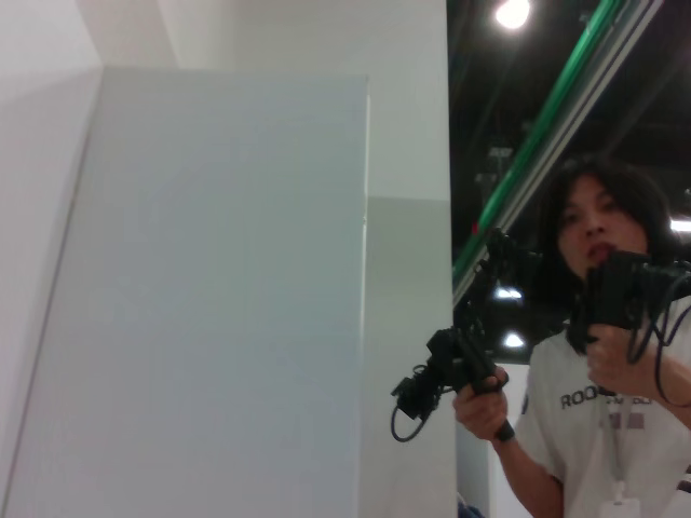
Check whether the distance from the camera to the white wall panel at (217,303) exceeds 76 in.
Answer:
no
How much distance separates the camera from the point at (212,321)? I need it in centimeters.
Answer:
about 80.8 cm
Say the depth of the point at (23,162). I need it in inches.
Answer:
about 28.9 in
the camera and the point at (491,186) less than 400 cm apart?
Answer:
no
